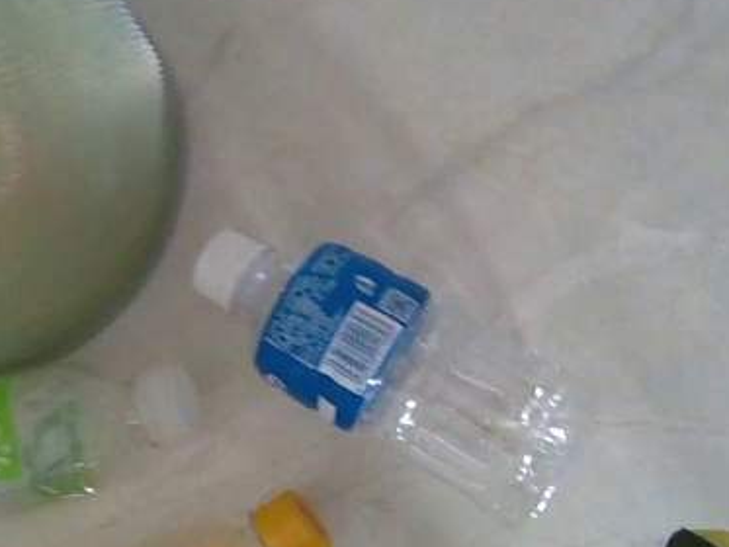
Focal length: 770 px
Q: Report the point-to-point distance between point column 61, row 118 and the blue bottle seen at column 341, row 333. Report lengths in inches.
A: 4.8
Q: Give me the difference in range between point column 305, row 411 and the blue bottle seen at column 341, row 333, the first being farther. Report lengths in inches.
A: 2.3
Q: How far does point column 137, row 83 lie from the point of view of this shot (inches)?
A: 11.7
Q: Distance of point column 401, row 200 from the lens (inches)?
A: 13.8
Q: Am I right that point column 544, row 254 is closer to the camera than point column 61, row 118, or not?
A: no
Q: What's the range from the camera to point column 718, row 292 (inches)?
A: 13.1
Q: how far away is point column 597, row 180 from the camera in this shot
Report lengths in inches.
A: 13.6
